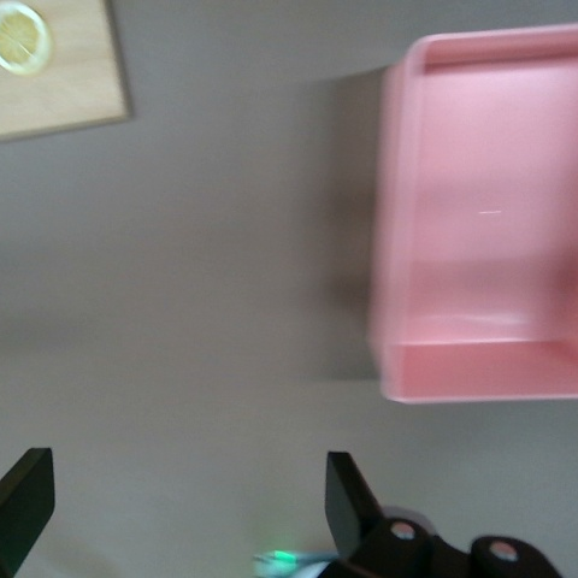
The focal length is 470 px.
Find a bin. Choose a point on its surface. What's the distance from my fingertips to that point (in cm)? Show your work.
Where the fingertips would meet: pixel (193, 460), depth ≈ 16.4 cm
Bin: pixel (497, 217), depth ≈ 48.7 cm
Ahead = object depth − fingertip depth = 48.7 − 16.4 = 32.3 cm
Right of the fingertips ≈ 29.8 cm
Down from the fingertips ≈ -13.7 cm
Straight-line distance = √(ahead² + right² + down²) = √(32.3² + 29.8² + (-13.7)²) = 46.0 cm
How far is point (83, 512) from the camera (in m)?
0.65
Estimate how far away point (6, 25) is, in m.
0.43
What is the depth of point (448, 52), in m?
0.39
